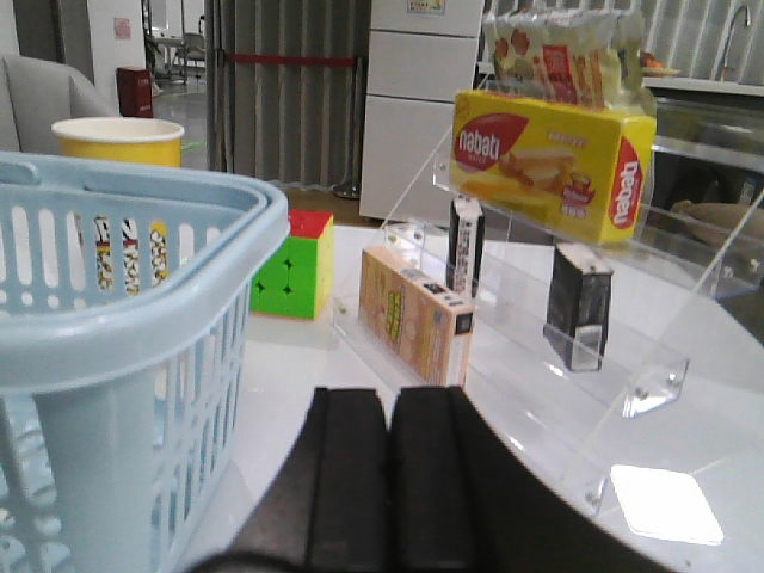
the nabati box at <555, 162>_width - 3.7 inches.
Euclidean distance the tan box at <416, 313> to the colour cube at <293, 265> - 6.2 inches.
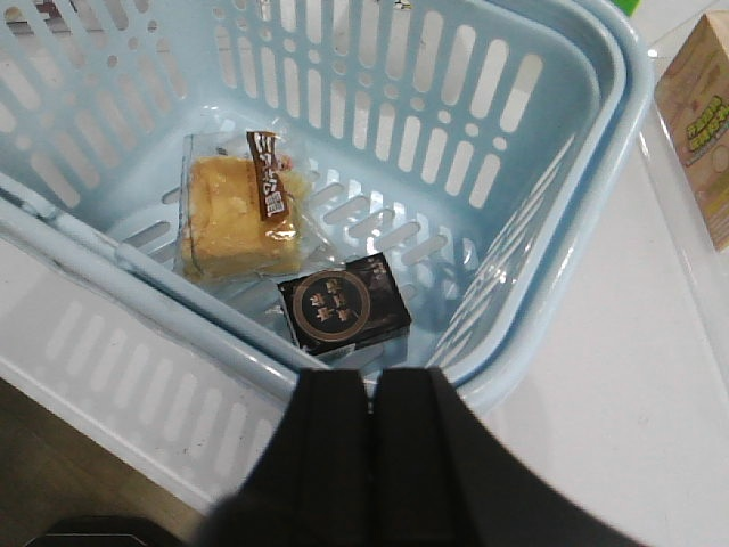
the tissue_width - 2.9 inches.
Euclidean distance the blue basket at <570, 275> to the bread at <237, 218> - 8.7 inches.
